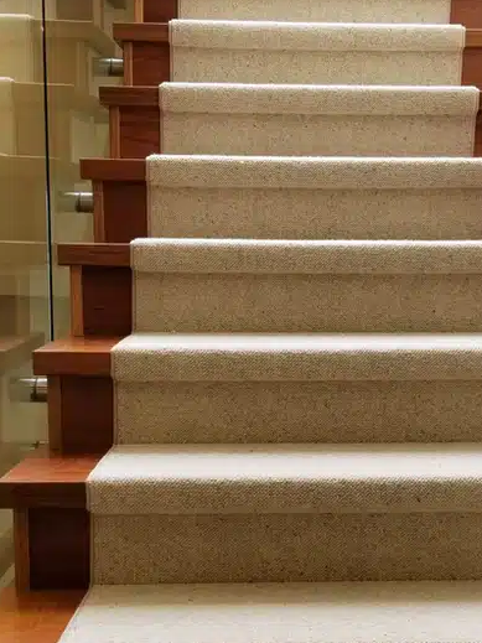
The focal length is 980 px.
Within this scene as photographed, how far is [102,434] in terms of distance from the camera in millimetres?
1908

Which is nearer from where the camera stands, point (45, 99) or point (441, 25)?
point (45, 99)

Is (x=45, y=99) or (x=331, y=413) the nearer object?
(x=331, y=413)

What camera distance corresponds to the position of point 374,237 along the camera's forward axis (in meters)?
2.34

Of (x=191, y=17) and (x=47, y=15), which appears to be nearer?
(x=47, y=15)

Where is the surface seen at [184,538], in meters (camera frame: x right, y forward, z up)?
(-0.10, 1.69, -0.38)

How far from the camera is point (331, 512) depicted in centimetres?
166

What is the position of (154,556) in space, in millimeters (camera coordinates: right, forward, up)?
(-150, 1695, -408)

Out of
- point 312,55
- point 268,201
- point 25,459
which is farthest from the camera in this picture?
point 312,55

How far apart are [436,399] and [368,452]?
19 cm

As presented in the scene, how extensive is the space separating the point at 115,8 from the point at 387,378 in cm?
174

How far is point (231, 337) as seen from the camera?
2.06 metres

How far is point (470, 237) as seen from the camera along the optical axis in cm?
235

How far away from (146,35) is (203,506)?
165 centimetres

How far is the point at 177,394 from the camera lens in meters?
1.90

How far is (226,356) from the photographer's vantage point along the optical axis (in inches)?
73.8

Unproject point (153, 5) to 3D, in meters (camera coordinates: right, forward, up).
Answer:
(-0.27, 3.12, 0.97)

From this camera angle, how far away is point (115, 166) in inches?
92.8

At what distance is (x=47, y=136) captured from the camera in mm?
2348

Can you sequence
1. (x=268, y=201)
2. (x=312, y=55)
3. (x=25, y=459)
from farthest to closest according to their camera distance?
(x=312, y=55) > (x=268, y=201) > (x=25, y=459)

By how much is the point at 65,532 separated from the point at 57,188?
38.4 inches

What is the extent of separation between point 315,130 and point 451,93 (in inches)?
14.7

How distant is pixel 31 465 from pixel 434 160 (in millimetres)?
1190
